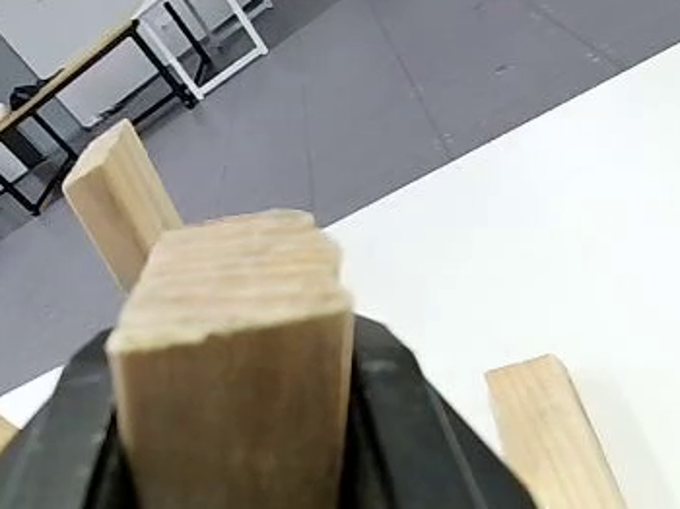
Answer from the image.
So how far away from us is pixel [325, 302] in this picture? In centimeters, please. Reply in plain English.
The camera sees pixel [325, 302] at a depth of 6.1 cm.

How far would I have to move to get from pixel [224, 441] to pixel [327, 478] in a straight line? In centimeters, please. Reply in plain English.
The straight-line distance between pixel [224, 441] and pixel [327, 478] is 1.2 cm.

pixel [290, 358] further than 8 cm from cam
no

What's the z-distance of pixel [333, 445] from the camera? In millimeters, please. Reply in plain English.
Along the camera's viewing axis, pixel [333, 445] is 64 mm out.

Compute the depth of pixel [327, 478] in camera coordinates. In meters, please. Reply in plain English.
Pixel [327, 478] appears at a camera distance of 0.066 m.

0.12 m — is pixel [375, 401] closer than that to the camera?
yes

